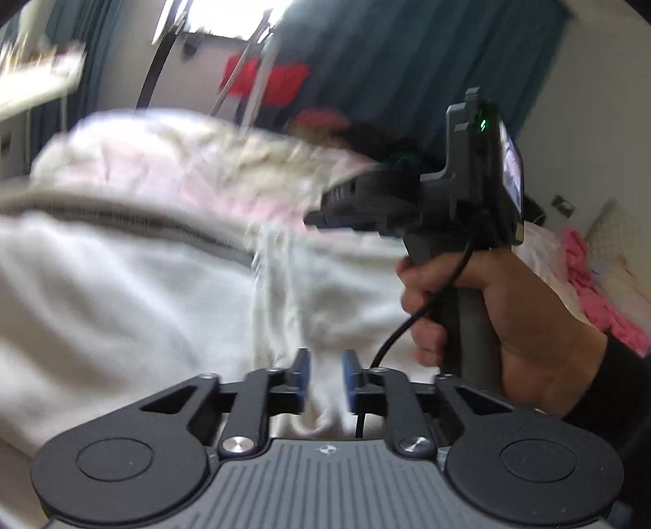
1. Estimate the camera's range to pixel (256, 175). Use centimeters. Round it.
50 cm.
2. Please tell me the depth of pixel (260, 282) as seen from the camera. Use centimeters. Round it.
26 cm.
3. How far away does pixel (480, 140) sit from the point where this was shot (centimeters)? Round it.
16 cm.
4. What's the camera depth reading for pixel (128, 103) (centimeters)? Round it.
124 cm.
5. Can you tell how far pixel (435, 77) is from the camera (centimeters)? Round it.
146 cm.
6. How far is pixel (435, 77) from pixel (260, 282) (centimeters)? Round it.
186 cm.
